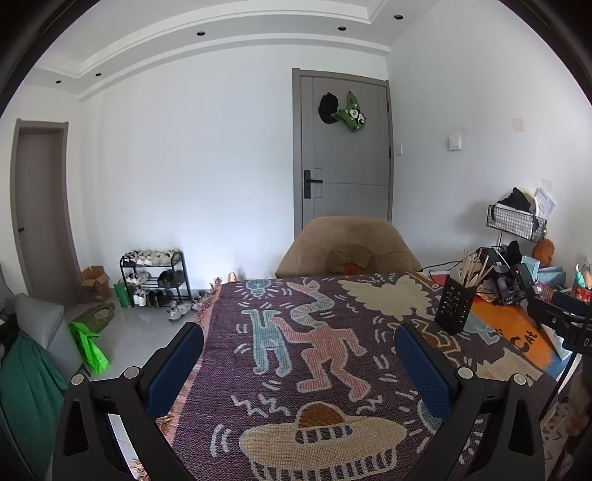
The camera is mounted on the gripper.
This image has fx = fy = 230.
By my estimate, the shoe rack near 154,276 is 1.83 meters from the camera.
In the real scene, the spot at pixel 407,235 and the shoe rack near 154,276 are separated by 2.25 meters, point to point.
The spot at pixel 251,360 is at a depth of 0.38 meters.
By my estimate, the spot at pixel 371,348 is 0.41 meters from the camera.
